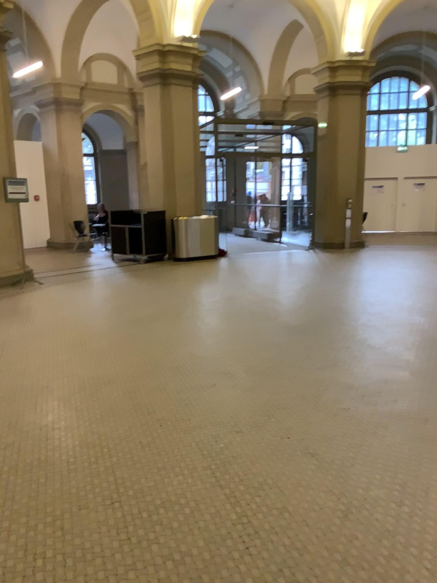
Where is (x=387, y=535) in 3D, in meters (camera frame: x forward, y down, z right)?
(2.13, 1.08, 0.74)

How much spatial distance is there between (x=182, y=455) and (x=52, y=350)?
2369 mm

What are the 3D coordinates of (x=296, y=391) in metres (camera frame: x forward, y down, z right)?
(3.67, 0.78, 0.58)

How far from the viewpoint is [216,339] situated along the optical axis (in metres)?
4.97

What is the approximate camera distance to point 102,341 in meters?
4.94

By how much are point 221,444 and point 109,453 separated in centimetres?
66

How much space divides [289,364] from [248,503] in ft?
6.55

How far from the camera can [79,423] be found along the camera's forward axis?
3.19 meters

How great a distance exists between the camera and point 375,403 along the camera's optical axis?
135 inches

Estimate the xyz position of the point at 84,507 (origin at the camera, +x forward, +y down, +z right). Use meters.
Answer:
(2.34, 1.06, -0.66)

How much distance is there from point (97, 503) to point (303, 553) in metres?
1.01

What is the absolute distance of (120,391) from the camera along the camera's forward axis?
3.71 metres

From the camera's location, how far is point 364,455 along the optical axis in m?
2.76

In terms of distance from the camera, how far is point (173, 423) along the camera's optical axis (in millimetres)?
3188

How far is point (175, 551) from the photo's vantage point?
6.72 ft

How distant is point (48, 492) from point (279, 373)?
83.9 inches

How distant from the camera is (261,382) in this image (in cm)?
387
